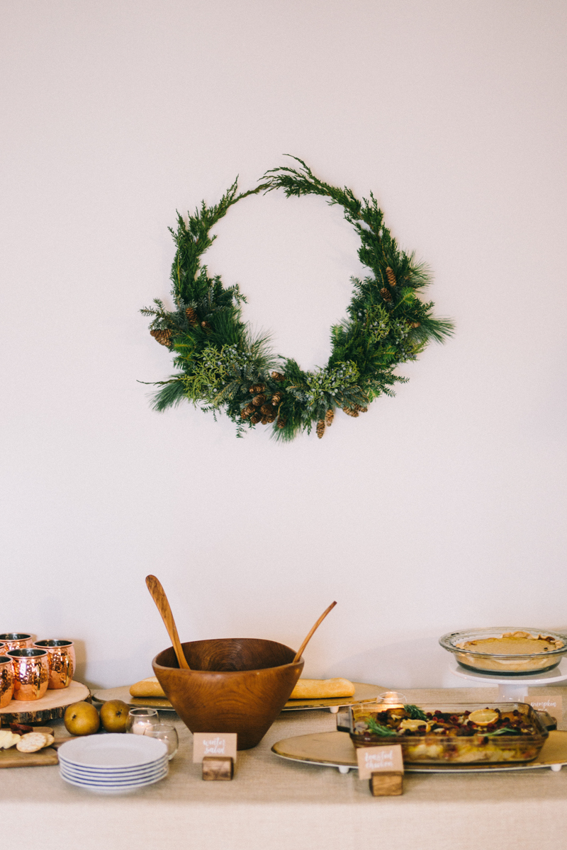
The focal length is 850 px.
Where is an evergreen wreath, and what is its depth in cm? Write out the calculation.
Location: (251, 358)
Endpoints: (161, 343), (431, 302)
Span in the image = sqrt((431 - 161)^2 + (343 - 302)^2) = 273 px
Actual span: about 59.2 cm
Depth = focal length * actual span / span in the image = 850 * 59.2 / 273 = 184.3 cm
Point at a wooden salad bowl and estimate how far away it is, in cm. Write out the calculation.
Location: (229, 685)
Endpoints: (160, 683), (294, 685)
Span in the image = sqrt((294 - 160)^2 + (685 - 683)^2) = 134 px
Actual span: about 22.8 cm
Depth = focal length * actual span / span in the image = 850 * 22.8 / 134 = 144.6 cm
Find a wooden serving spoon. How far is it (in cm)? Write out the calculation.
Location: (167, 618)
Endpoints: (149, 575), (190, 669)
Span in the image = sqrt((190 - 149)^2 + (669 - 575)^2) = 103 px
Actual span: about 18.6 cm
Depth = focal length * actual span / span in the image = 850 * 18.6 / 103 = 153.5 cm
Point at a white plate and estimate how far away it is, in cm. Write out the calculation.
Location: (113, 769)
Endpoints: (60, 764), (164, 764)
Span in the image = 164 - 60 = 104 px
Actual span: about 16.1 cm
Depth = focal length * actual span / span in the image = 850 * 16.1 / 104 = 131.6 cm
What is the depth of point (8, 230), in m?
1.923
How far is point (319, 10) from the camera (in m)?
1.925
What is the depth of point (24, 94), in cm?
194.0
